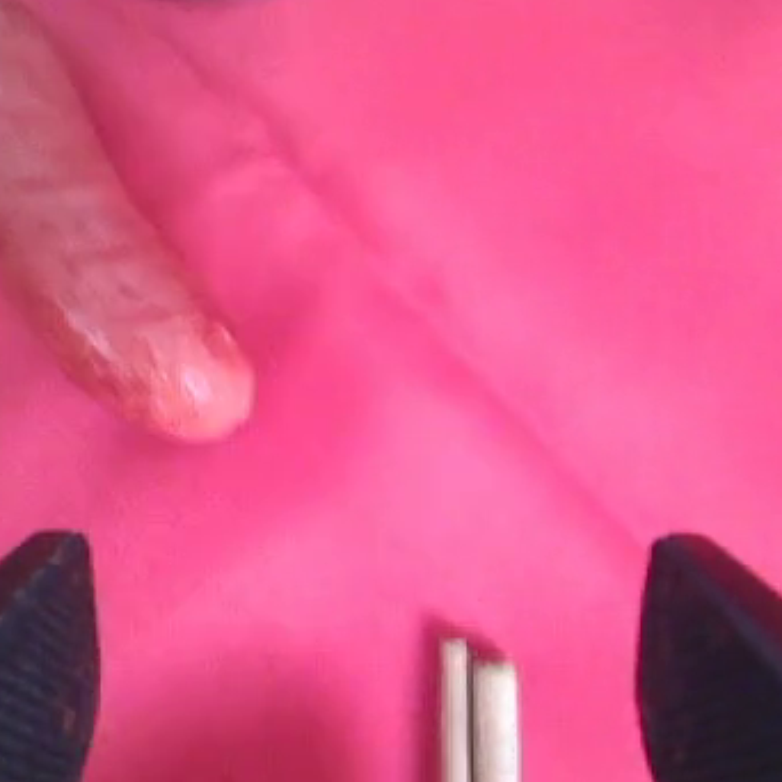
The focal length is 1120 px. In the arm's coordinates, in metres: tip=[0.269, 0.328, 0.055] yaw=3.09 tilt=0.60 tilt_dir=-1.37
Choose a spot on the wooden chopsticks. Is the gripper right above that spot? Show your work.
Wooden chopsticks: pixel (474, 769)
Going straight down, the gripper lands at: (436, 595)
Error right in the image ≈ 0.006 m
Error up in the image ≈ -0.027 m
Image right, in the arm's axes = (cos(yaw), sin(yaw)) = (cos(3.09), sin(3.09)) = (-0.999, 0.052)
Image up, in the arm's axes = (-sin(yaw), cos(yaw)) = (-0.052, -0.999)
Move = error right × image right + error up × image up = 0.006 × (-0.999, 0.052) + (-0.027) × (-0.052, -0.999) = (-0.005, 0.027) m
Goal = tip + move = (0.269, 0.328) + (-0.005, 0.027) = (0.264, 0.355) m
Length of the move = √((-0.005)² + 0.027²) = 0.027 m
Lined up (within 0.02 m)? 0.027 ≥ 0.02, so no
